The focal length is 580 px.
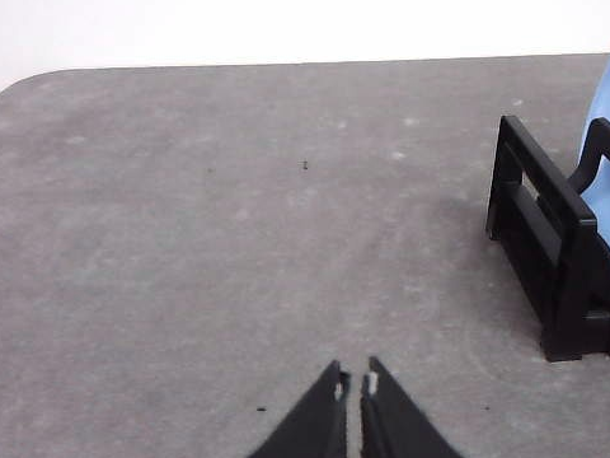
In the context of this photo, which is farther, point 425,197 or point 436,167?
point 436,167

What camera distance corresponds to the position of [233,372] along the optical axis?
285mm

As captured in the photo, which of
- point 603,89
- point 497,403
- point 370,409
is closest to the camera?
point 370,409

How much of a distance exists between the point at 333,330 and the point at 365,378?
194 millimetres

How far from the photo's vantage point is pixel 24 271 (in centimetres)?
37.5

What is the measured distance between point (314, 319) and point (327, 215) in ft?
0.363

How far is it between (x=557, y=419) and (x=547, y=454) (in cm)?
2.1

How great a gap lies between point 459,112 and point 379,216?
0.208 metres

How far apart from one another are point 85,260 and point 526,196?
0.274 m

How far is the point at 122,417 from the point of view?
268 millimetres

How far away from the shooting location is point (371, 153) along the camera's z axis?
1.594 ft

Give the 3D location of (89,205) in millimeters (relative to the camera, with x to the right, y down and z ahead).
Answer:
(-157, -17, 441)

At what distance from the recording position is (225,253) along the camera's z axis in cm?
37.3

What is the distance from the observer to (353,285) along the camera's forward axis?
336mm

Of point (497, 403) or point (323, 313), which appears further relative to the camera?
point (323, 313)

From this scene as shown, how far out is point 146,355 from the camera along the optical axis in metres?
0.301

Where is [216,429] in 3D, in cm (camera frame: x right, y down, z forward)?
(-3.8, 8.8, 25.7)

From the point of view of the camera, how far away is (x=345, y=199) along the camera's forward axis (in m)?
0.424

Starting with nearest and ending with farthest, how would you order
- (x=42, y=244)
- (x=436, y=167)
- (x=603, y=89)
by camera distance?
(x=603, y=89)
(x=42, y=244)
(x=436, y=167)

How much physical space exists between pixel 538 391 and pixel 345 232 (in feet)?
0.550

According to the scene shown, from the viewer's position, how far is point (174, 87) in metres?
0.673

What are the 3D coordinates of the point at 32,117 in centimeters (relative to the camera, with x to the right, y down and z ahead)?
(-27.2, -11.2, 61.1)

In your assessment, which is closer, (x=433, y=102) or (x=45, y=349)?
(x=45, y=349)
